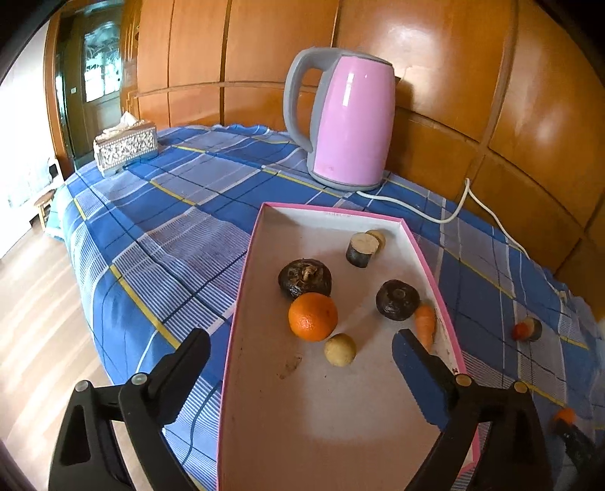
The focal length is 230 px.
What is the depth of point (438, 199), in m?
0.42
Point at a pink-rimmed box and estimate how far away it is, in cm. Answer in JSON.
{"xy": [241, 302], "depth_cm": 18.3}
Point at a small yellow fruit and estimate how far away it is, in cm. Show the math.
Location: (339, 349)
Opposite edges: (325, 357), (355, 343)
Span in pixels = √((355 - 325)² + (357 - 343)²) = 33 px
True span ≈ 2.4 cm
Depth = focal length · true span / span in pixels = 230 · 2.4 / 33 = 16.7 cm
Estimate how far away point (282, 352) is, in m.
0.17
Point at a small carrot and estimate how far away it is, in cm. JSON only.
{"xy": [426, 322], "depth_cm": 18.8}
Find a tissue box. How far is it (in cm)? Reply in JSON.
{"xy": [126, 144], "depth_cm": 37.5}
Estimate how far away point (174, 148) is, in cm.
49.6
